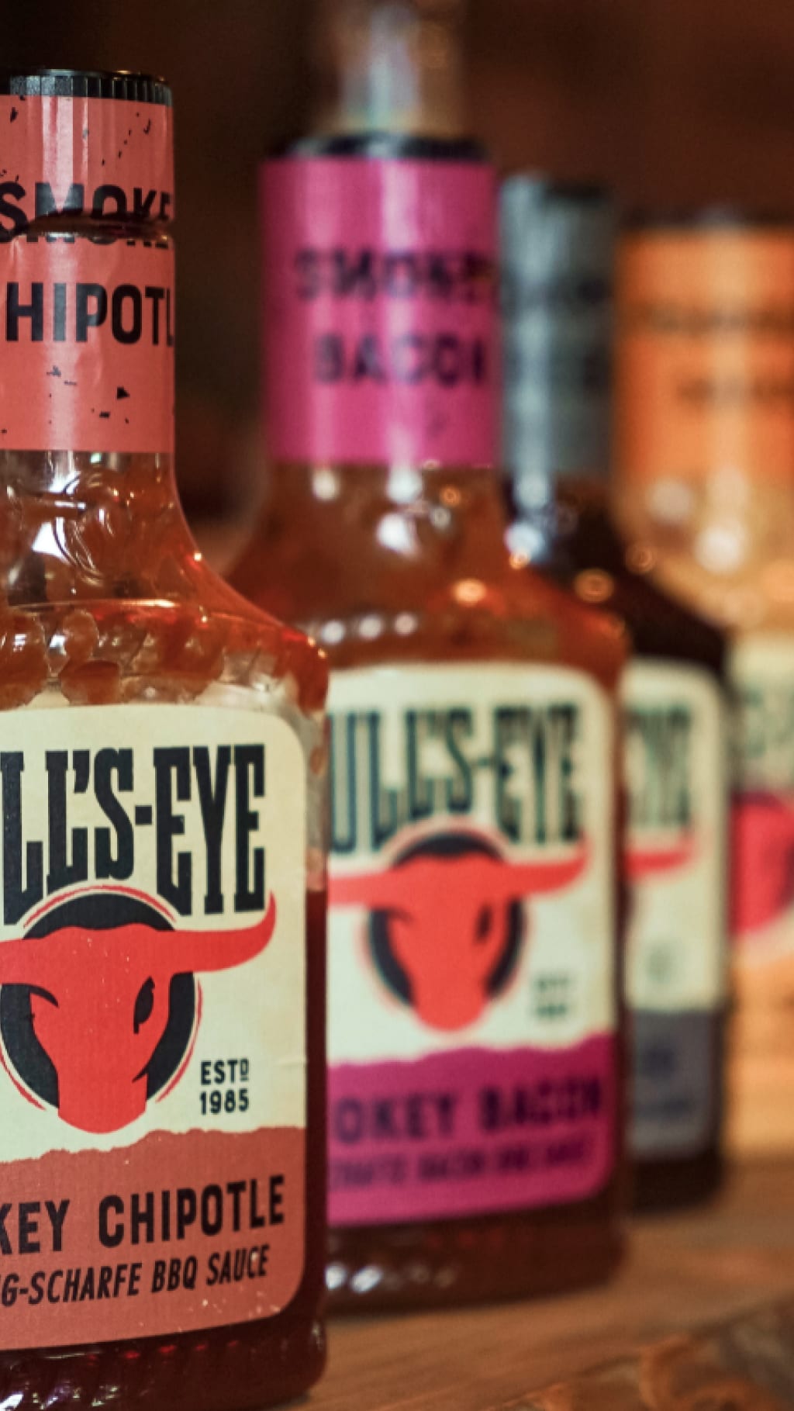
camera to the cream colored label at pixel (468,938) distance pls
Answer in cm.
Estimated at 54 centimetres.
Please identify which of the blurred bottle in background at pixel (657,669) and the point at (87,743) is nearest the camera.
The nearer one is the point at (87,743).
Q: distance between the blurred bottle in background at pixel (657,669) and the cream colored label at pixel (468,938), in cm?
9 centimetres
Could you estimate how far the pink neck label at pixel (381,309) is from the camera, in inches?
21 inches, roughly.
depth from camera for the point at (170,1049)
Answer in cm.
Roughly 47 centimetres.
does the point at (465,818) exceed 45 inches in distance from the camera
no
